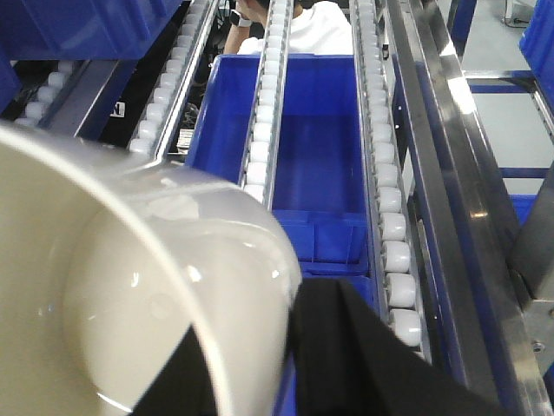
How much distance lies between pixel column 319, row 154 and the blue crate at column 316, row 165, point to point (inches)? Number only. 1.4
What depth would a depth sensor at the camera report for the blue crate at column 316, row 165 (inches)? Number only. 37.6
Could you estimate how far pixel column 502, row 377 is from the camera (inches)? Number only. 13.0
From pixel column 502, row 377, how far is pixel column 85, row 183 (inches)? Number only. 13.8
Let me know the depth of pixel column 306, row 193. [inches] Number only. 35.8
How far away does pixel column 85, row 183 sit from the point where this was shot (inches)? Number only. 3.0
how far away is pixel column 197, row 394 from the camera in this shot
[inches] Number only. 2.9
